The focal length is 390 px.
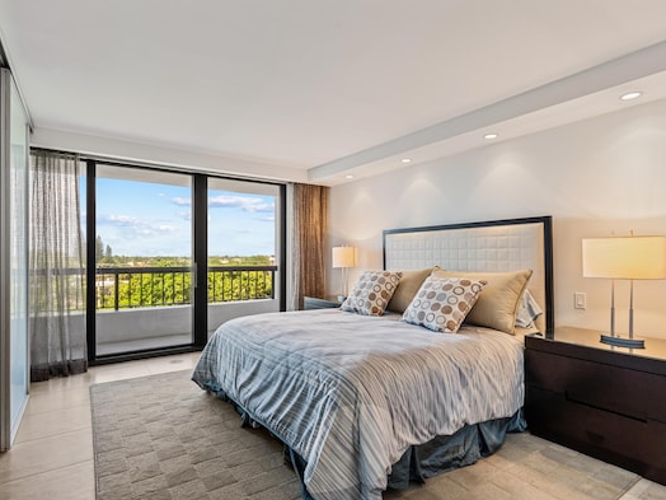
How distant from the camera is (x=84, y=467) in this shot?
7.65ft

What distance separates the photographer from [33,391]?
144 inches

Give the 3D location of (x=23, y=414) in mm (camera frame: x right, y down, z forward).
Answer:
(-2404, 1276, 3116)

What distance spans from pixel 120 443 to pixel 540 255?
3.42m

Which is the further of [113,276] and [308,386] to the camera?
[113,276]

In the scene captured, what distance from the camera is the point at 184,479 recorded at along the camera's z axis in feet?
7.15

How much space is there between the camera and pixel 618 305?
280 cm

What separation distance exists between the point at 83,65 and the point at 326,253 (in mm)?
3928

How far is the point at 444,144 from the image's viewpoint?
372 centimetres

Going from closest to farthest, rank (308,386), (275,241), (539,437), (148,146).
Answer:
(308,386), (539,437), (148,146), (275,241)

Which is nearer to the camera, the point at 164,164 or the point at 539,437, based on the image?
the point at 539,437

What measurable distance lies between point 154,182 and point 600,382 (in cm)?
489

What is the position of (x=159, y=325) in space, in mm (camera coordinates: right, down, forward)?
(-2292, 994, 5269)

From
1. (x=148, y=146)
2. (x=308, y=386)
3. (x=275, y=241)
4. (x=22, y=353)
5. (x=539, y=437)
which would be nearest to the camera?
(x=308, y=386)

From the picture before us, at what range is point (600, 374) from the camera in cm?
233

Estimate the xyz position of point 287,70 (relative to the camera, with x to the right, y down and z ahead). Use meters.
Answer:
(-0.30, -1.18, 2.62)

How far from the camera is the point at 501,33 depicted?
2.15 metres

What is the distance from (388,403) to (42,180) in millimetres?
4047

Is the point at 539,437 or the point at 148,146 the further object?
the point at 148,146

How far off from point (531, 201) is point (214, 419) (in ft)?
10.3

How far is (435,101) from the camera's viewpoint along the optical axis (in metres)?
3.10

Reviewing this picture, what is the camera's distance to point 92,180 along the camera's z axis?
4.42m

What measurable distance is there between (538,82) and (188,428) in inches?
136
